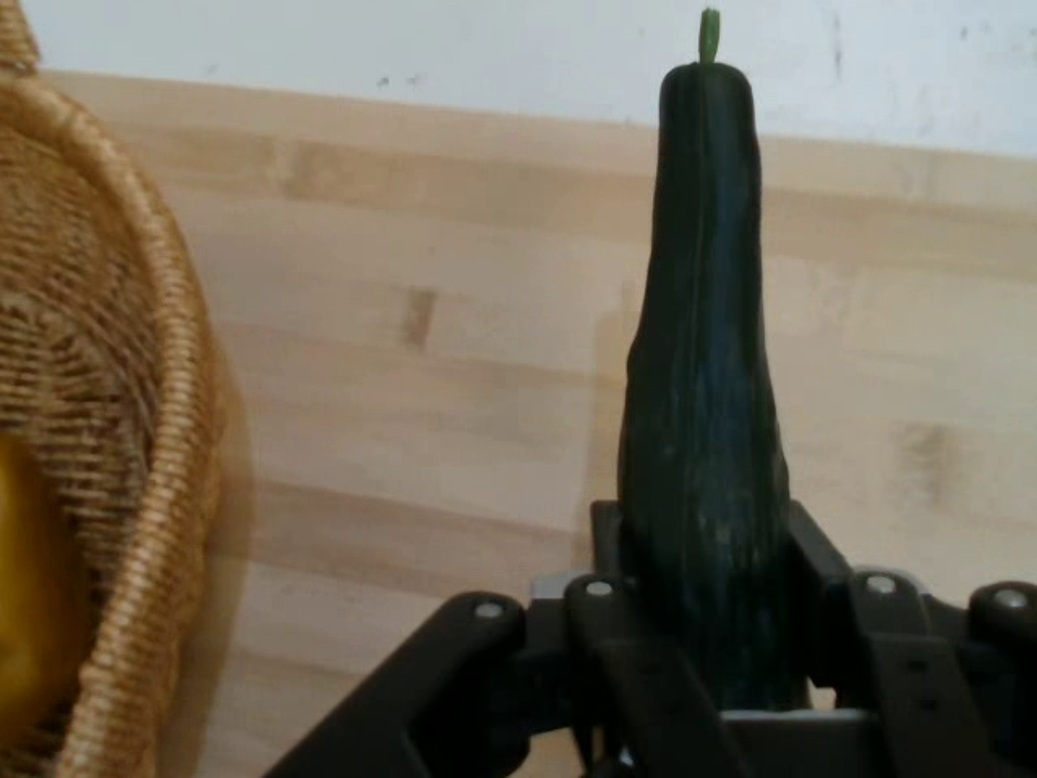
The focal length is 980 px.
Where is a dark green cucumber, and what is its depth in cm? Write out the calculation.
Position in the image: (704, 474)
Endpoints: (628, 377), (767, 366)
Apparent size = √((767 − 628)² + (377 − 366)²) = 139 px
Real size ≈ 2.5 cm
Depth = focal length × real size / apparent size = 980 × 2.5 / 139 = 17.6 cm
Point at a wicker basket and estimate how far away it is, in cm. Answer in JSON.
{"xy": [109, 393], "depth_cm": 30.2}
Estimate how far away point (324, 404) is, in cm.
30.2
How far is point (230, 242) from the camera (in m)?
0.331
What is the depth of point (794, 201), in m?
0.316
